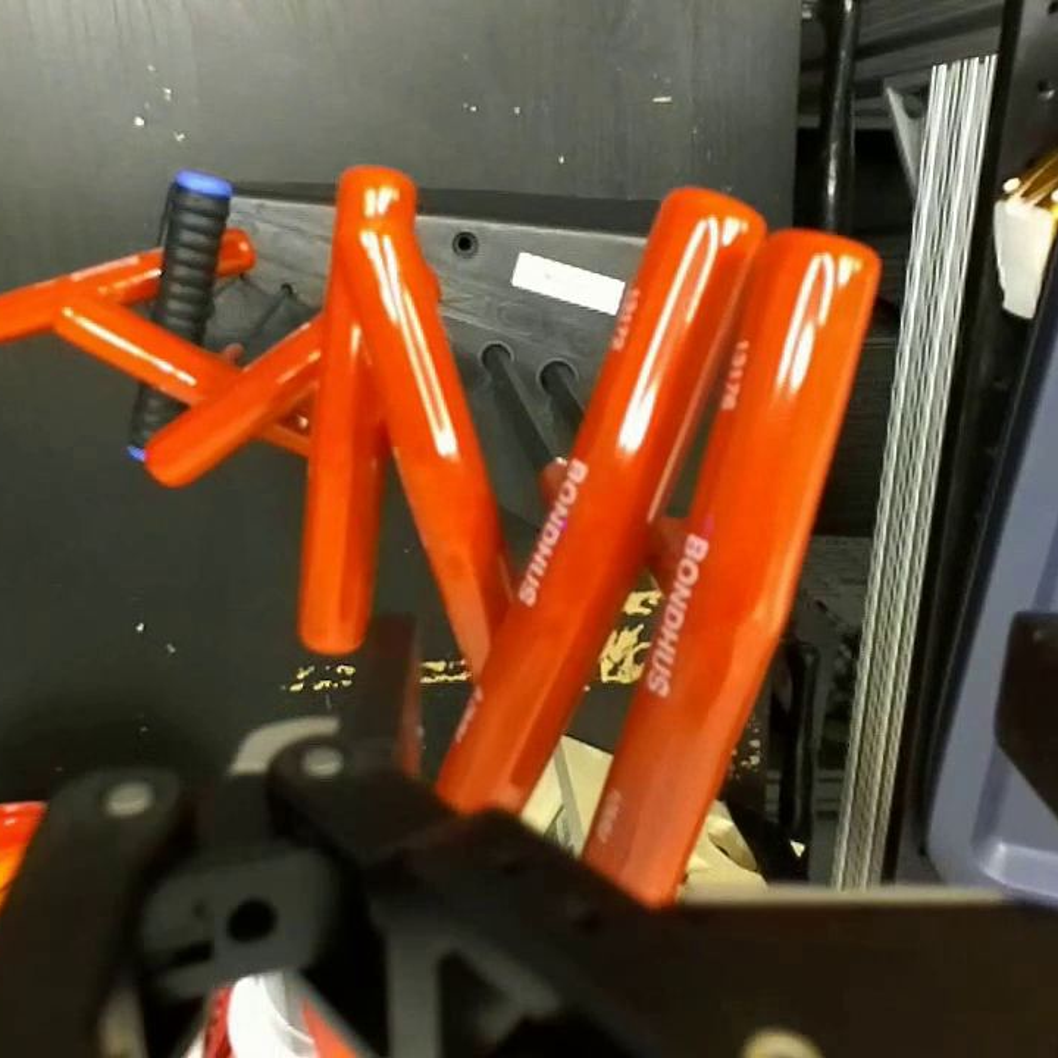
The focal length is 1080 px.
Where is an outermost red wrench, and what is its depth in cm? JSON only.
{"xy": [747, 557], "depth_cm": 16.6}
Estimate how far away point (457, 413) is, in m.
0.20
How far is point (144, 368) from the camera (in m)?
0.26
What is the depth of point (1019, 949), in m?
0.09
